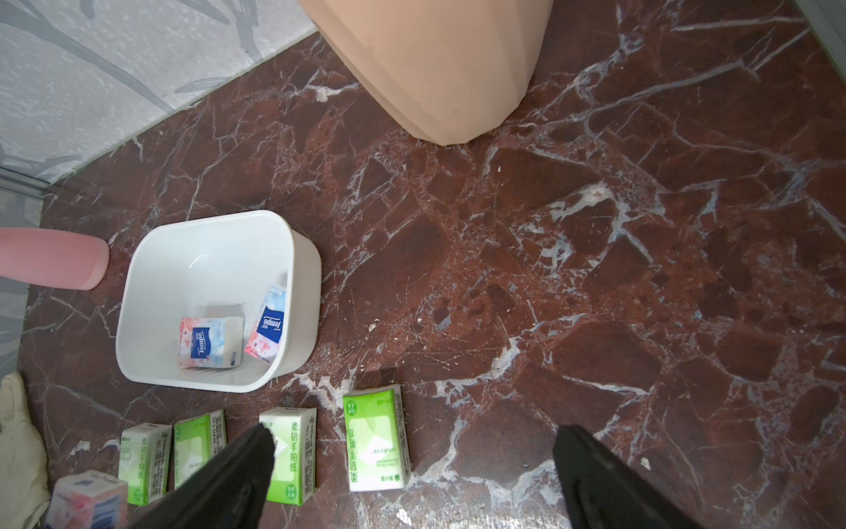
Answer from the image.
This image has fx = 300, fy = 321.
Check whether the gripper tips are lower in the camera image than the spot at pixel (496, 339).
Yes.

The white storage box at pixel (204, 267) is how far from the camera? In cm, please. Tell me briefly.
About 40.3 centimeters.

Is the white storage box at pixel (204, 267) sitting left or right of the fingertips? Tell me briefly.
Left, that's it.

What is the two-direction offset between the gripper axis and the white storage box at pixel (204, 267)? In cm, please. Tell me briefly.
You'd move 28.6 centimeters left and 9.4 centimeters down.

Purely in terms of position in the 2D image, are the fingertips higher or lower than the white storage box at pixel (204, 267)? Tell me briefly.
In the 2D image, the fingertips appear lower than the white storage box at pixel (204, 267).

